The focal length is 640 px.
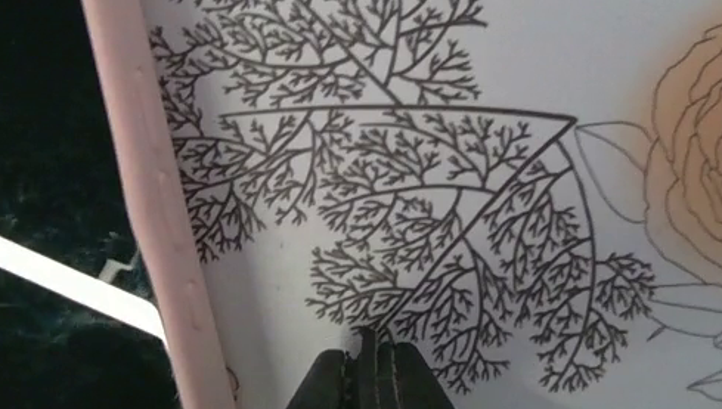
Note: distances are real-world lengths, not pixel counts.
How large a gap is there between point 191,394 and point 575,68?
0.236 ft

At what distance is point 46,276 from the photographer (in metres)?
0.10

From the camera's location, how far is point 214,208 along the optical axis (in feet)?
0.31

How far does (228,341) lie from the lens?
101mm

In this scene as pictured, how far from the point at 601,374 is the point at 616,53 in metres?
0.04

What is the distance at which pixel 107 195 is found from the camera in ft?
0.32

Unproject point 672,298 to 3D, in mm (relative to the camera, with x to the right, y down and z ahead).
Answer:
(43, 13, 89)

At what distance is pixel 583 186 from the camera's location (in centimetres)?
8.7

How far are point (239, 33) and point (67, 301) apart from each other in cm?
5.2

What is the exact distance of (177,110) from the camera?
93 mm

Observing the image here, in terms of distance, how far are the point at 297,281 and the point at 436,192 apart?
2.5 centimetres

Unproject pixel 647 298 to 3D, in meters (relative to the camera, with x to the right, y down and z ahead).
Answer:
(0.040, 0.013, 0.089)

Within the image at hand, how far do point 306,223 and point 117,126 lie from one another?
0.03 metres

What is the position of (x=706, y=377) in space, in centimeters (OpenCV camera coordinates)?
(4.9, 2.4, 9.1)

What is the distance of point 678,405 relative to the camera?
0.09 m

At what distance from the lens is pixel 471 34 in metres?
0.08

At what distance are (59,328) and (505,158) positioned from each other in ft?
0.25

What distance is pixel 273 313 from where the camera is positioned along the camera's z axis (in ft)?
0.32
